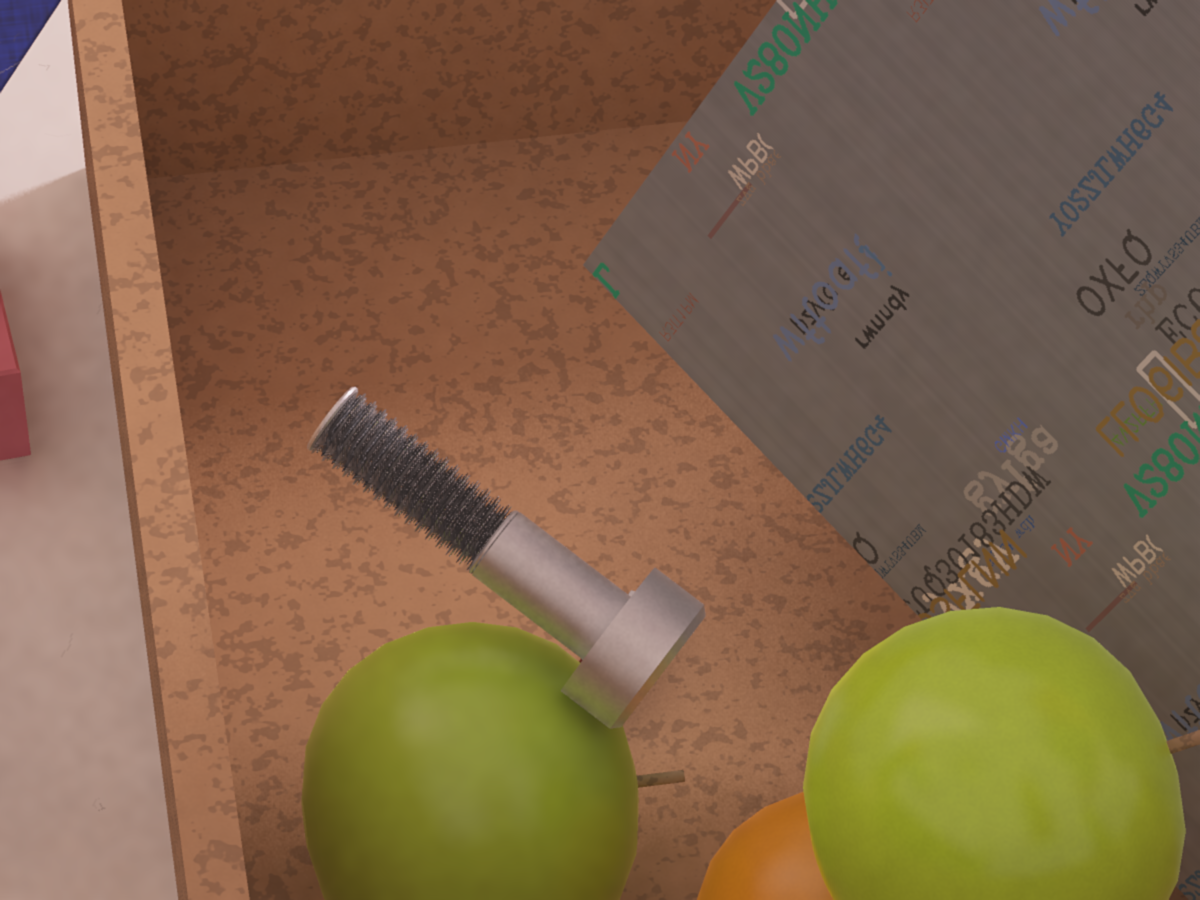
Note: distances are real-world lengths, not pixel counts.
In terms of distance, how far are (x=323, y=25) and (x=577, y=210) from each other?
0.077m

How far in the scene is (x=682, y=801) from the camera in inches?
34.98

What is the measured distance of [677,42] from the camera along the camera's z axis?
3.386ft

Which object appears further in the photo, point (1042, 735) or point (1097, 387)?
point (1097, 387)

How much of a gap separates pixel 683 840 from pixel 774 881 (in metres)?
0.085

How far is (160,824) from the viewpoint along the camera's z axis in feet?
2.911

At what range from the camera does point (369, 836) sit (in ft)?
2.657

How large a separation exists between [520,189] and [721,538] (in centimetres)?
13.0

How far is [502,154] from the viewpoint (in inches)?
40.98

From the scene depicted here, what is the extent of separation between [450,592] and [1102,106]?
22.7 cm

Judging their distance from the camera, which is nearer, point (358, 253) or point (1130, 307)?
point (1130, 307)

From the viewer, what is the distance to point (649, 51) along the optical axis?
1033 millimetres

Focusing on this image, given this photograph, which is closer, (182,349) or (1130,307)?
(1130,307)

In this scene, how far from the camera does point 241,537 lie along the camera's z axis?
3.099 ft

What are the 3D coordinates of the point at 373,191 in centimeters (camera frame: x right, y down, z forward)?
(-5.6, -6.4, 103.1)

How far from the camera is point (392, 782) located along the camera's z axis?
80.8 cm

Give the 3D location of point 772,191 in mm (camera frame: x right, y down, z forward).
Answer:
(34, -51, 831)
